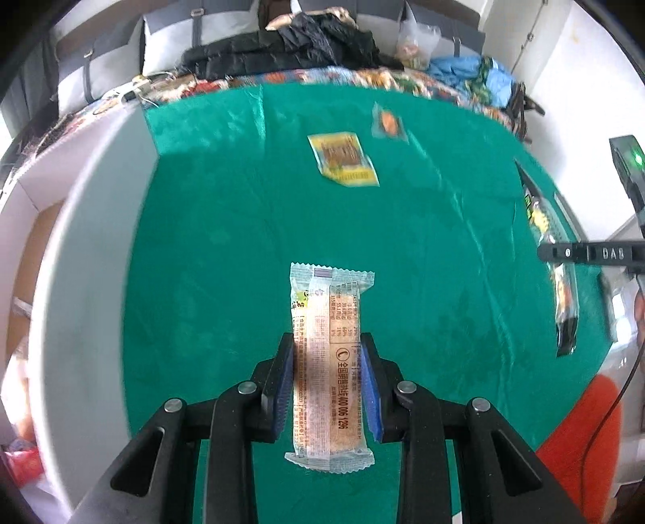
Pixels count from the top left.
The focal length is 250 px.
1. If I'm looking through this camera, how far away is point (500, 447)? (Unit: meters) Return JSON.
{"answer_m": 0.046}
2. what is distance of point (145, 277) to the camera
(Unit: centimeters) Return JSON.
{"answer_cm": 19.7}
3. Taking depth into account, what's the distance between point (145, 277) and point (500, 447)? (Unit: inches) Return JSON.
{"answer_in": 10.9}
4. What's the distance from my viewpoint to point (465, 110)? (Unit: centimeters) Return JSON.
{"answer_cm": 49.0}
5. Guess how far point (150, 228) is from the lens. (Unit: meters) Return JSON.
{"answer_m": 0.221}
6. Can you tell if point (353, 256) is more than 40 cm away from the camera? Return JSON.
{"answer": false}
